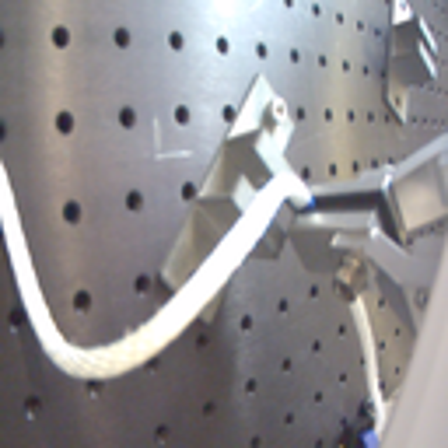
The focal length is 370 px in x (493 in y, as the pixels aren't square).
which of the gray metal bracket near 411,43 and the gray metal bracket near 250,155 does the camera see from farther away gray metal bracket near 411,43
